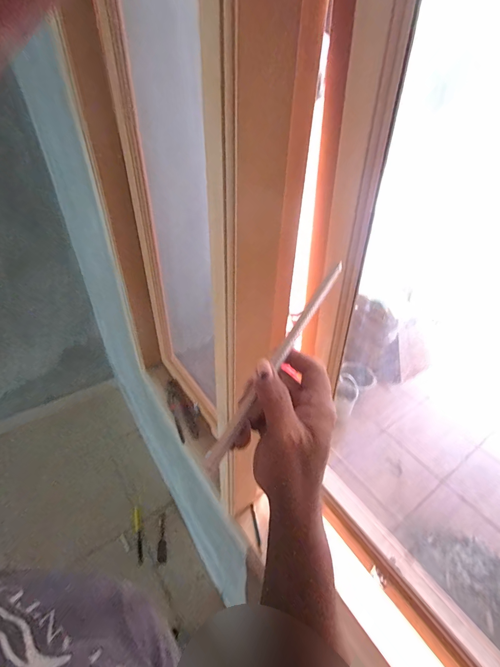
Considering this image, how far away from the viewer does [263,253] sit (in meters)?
0.37

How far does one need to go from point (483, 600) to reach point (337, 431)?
0.97m

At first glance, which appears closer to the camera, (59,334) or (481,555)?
(481,555)

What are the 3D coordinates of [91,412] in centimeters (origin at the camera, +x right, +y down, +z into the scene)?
(-97.1, 48.3, 194.2)

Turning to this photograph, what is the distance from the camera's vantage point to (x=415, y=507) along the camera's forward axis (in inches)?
66.04

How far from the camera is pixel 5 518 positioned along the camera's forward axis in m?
1.64

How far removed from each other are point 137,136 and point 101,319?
1.27 meters

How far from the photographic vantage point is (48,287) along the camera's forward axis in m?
1.63

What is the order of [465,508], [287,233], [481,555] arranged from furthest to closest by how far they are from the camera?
[465,508]
[481,555]
[287,233]

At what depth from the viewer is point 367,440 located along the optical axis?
1.95 m

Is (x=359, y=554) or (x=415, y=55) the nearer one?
(x=359, y=554)

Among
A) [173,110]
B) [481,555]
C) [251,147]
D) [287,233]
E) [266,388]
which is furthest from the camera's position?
[481,555]

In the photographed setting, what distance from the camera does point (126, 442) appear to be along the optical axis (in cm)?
185.3

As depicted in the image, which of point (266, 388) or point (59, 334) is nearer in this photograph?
point (266, 388)

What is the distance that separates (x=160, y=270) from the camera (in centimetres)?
85.0

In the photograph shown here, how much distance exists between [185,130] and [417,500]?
1.96 metres

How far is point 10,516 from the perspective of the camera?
164.6cm

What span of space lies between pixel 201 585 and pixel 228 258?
140.3 cm

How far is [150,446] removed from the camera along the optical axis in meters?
1.69

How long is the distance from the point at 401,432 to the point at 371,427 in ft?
0.73

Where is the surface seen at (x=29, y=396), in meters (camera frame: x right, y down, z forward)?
(-1.299, 0.369, 1.863)

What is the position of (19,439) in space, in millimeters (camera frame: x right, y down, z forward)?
(-1324, 606, 1818)

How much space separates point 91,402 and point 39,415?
0.945ft
